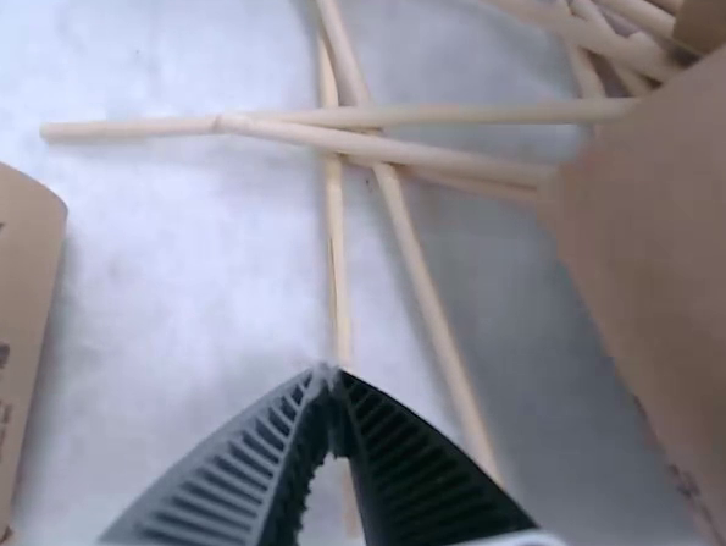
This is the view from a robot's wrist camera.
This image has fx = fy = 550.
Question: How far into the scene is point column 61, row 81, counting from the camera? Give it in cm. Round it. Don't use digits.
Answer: fifteen centimetres

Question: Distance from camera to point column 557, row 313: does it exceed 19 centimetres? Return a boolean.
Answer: false

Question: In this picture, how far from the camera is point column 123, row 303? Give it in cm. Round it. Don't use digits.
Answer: fourteen centimetres

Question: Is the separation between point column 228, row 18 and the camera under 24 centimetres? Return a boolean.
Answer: true

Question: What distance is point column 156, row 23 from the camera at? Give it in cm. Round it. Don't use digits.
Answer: fourteen centimetres

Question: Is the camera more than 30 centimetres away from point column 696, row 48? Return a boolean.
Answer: false

